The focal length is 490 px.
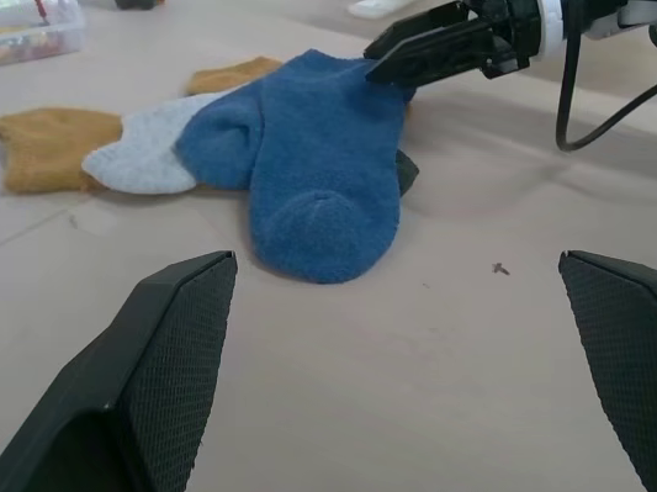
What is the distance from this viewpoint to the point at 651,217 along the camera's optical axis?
0.255 metres

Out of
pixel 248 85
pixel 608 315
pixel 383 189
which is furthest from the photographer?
pixel 248 85

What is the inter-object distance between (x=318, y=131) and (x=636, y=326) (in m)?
0.226

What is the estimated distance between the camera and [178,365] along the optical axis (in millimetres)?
74

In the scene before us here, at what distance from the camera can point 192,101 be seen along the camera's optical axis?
0.320 metres

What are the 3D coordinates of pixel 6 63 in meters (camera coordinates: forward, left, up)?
(0.410, 0.267, 0.152)

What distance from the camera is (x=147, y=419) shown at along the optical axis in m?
0.065

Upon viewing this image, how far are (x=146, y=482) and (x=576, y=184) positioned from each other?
28.4cm

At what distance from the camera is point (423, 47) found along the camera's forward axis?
0.275m

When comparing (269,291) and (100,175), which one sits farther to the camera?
(100,175)

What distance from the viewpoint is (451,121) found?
343mm

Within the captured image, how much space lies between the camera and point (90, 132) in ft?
1.006

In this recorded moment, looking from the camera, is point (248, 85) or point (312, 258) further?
point (248, 85)

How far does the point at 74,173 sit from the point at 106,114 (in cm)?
7.9

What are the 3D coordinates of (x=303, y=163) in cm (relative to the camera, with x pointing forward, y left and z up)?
(25.7, 1.3, 4.4)

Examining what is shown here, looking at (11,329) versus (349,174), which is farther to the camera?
(349,174)

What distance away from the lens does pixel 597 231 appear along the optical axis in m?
0.247

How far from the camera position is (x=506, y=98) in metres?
0.372

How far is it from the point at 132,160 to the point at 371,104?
14.3 cm

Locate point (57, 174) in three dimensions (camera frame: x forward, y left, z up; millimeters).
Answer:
(270, 147, 39)

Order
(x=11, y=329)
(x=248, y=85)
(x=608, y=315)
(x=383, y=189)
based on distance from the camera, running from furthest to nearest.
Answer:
1. (x=248, y=85)
2. (x=383, y=189)
3. (x=11, y=329)
4. (x=608, y=315)

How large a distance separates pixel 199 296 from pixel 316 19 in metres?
0.507

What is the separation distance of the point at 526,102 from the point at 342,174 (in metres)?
0.199
